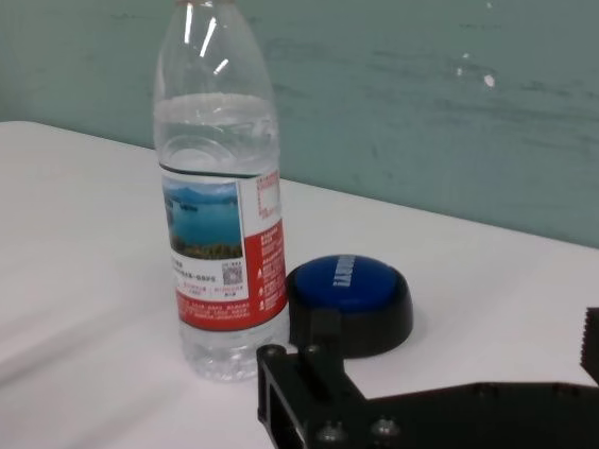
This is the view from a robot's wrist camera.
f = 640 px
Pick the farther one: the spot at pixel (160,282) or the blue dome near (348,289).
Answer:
Looks like the spot at pixel (160,282).
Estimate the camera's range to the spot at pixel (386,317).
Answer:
It's 38.0 cm away.
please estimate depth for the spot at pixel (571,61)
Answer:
It's 48.4 cm away.
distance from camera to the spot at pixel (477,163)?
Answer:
55.6 cm, roughly.
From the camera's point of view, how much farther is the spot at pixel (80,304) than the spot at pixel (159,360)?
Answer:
Depth difference is 6.7 cm.
